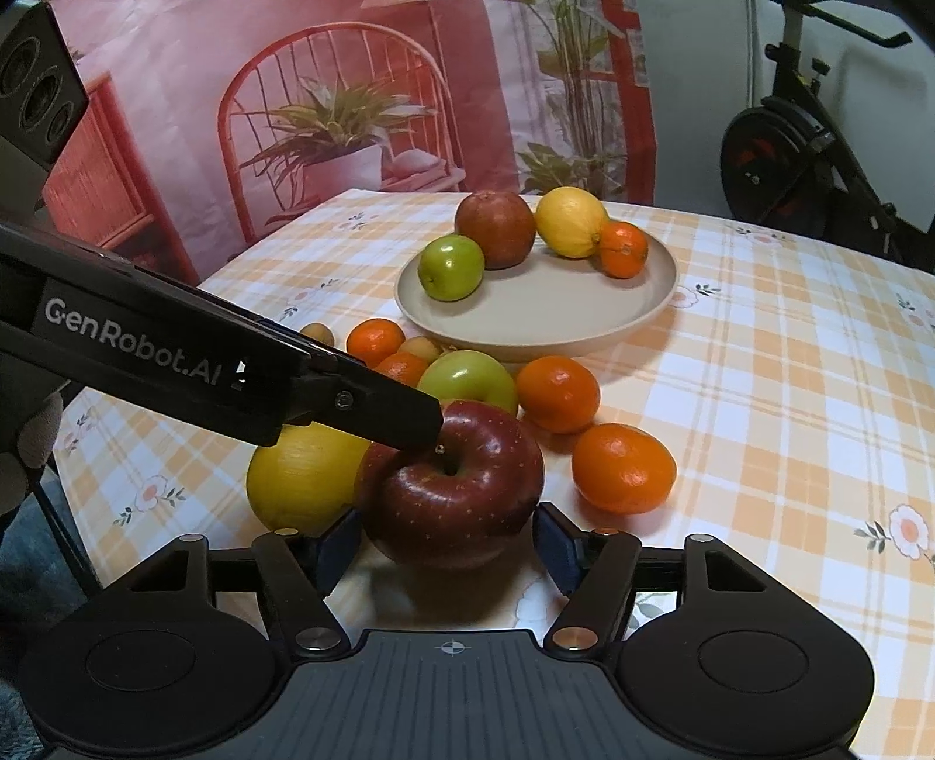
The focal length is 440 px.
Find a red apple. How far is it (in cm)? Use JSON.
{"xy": [449, 507], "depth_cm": 11.6}
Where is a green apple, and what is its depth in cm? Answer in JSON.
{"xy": [453, 259], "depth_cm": 28.2}
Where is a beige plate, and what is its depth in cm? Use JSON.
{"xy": [550, 304], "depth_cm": 28.3}
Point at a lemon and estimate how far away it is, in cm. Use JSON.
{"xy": [570, 214], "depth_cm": 28.9}
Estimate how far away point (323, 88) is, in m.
0.559
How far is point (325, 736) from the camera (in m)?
0.039
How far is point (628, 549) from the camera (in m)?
0.087
